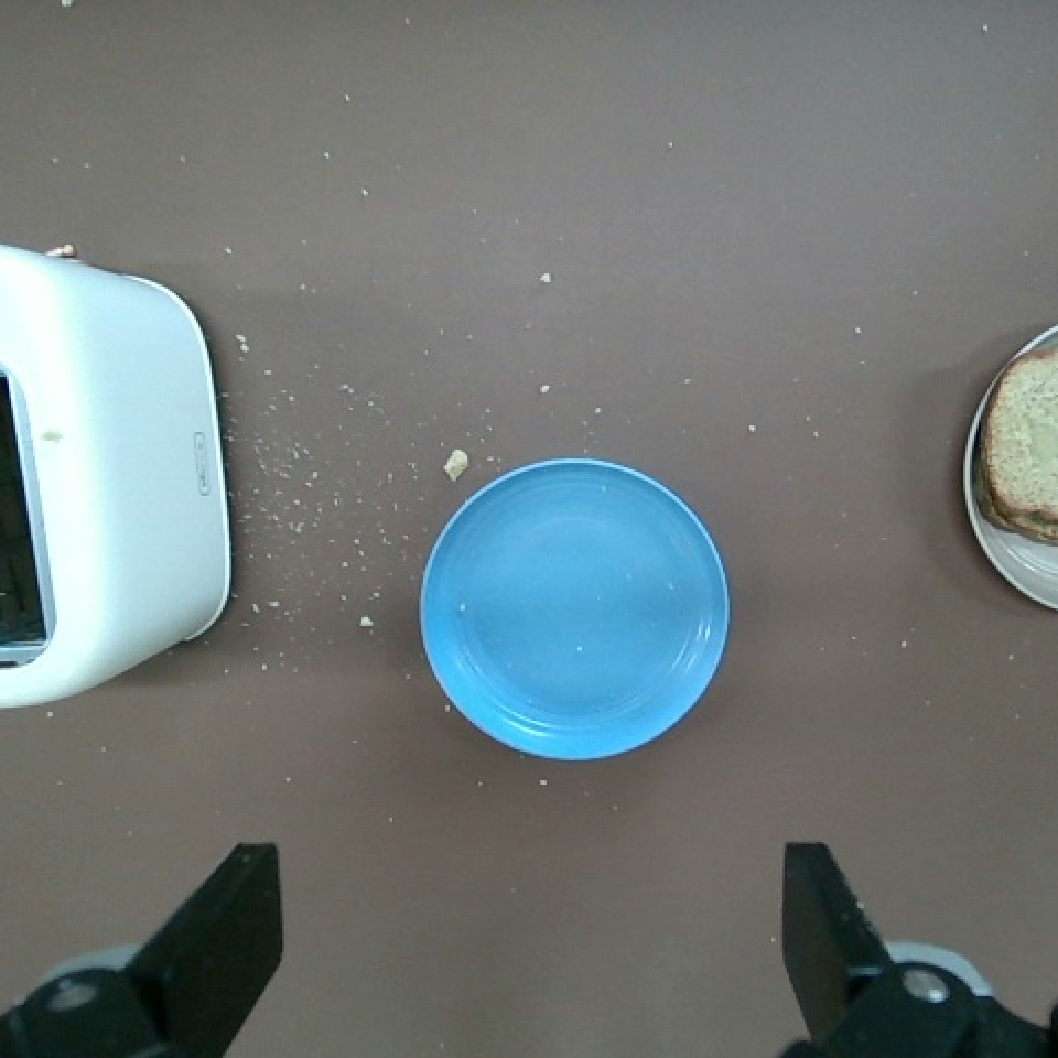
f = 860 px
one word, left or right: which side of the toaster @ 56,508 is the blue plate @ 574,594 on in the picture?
right

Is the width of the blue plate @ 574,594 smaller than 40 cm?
yes

